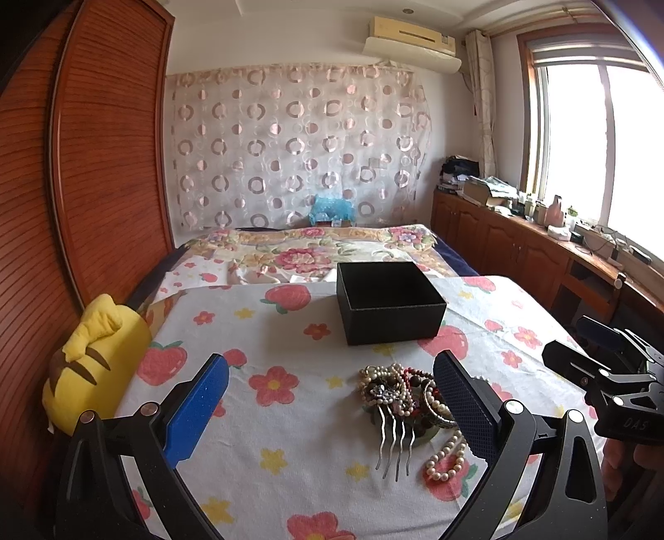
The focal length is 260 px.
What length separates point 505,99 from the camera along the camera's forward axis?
4.468 feet

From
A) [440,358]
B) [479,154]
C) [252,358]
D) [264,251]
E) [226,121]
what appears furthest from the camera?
[479,154]

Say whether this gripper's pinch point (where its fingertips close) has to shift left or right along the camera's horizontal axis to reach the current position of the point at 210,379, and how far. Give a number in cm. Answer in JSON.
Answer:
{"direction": "left", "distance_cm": 4.9}

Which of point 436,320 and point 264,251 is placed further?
point 264,251

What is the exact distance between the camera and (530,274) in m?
1.17

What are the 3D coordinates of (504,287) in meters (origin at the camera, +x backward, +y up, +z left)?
(-0.451, -0.010, -0.363)

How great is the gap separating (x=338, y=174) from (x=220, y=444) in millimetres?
2150

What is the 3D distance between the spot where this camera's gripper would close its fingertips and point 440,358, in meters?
0.06

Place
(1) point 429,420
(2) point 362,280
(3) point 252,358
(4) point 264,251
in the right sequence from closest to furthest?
(1) point 429,420 → (3) point 252,358 → (2) point 362,280 → (4) point 264,251

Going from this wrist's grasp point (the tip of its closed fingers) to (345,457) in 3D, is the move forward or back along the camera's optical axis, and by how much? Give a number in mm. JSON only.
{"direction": "forward", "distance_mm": 57}

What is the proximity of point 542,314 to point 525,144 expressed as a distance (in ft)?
6.15

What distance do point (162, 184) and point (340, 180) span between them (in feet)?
4.80

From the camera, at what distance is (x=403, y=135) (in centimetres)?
188.0

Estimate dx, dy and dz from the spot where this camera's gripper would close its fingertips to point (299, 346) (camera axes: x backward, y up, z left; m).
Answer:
(-0.185, -0.046, 0.041)

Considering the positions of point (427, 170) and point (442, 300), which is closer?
point (442, 300)

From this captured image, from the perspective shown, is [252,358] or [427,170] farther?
[427,170]

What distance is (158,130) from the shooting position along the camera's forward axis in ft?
2.86

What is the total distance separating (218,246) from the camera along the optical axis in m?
1.23

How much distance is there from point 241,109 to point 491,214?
206.0 cm

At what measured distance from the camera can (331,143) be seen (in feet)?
6.20

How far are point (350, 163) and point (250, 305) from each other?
1.94 metres

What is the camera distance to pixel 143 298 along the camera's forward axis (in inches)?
28.97

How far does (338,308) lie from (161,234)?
114.1cm

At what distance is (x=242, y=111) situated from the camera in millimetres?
1633

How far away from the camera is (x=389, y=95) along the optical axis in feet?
5.59

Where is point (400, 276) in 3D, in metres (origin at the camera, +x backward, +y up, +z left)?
(-0.406, 0.011, -0.111)

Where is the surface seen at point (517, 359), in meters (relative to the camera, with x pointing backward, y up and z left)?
(-0.279, -0.108, -0.262)
